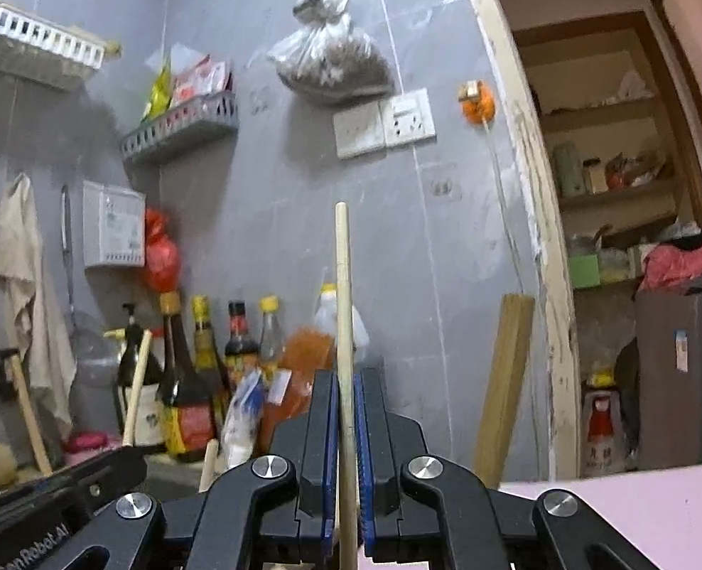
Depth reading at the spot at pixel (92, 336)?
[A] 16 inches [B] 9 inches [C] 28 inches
[C] 28 inches

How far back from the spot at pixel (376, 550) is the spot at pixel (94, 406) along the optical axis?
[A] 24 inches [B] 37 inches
[A] 24 inches

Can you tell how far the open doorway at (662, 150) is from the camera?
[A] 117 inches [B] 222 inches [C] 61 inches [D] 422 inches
[C] 61 inches

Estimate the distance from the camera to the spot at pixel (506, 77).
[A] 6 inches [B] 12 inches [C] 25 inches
[C] 25 inches

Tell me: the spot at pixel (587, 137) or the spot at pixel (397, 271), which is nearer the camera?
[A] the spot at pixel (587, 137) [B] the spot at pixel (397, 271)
[B] the spot at pixel (397, 271)

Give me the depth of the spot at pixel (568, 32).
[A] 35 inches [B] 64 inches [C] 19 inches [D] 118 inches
[B] 64 inches

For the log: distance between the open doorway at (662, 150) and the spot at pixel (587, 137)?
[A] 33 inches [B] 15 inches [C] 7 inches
[B] 15 inches

